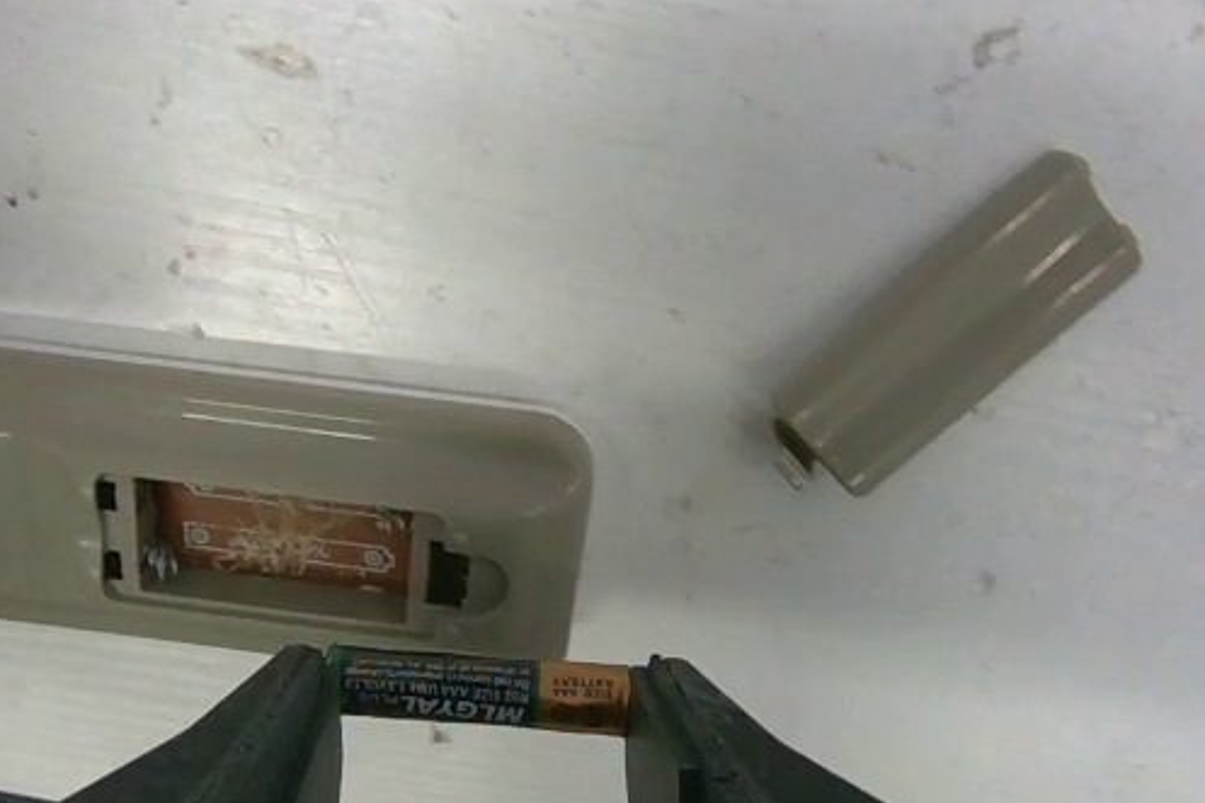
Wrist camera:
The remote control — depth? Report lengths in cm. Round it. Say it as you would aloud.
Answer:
seventeen centimetres
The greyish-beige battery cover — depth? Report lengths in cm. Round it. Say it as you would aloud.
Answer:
sixteen centimetres
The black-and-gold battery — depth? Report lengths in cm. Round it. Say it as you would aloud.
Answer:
fourteen centimetres
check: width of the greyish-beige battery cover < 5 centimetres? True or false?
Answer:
true
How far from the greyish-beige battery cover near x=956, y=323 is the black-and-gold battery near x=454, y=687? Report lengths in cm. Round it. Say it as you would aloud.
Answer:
nine centimetres
